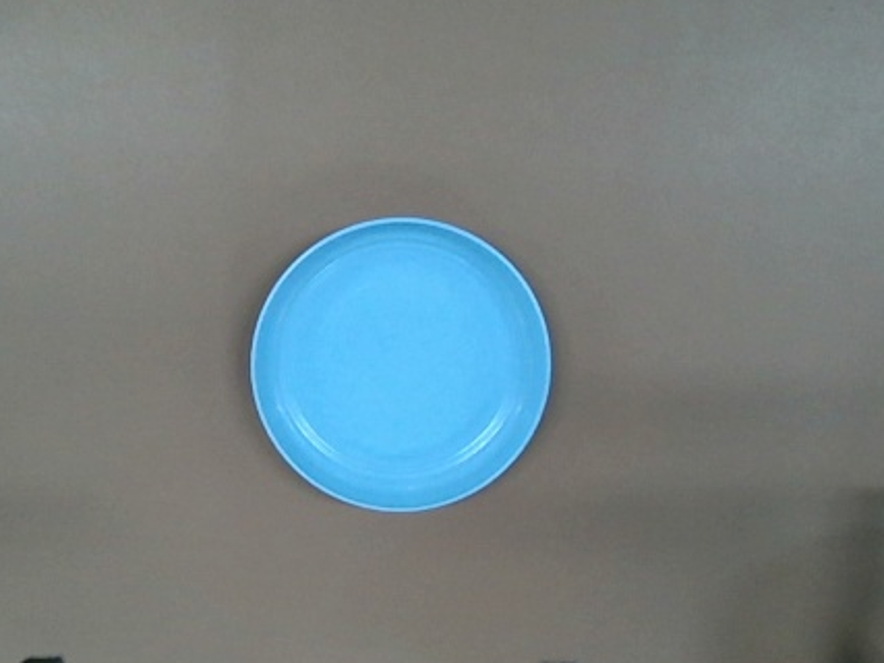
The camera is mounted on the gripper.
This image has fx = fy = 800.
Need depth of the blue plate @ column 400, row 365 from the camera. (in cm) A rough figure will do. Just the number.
55
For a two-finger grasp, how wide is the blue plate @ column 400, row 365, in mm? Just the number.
201
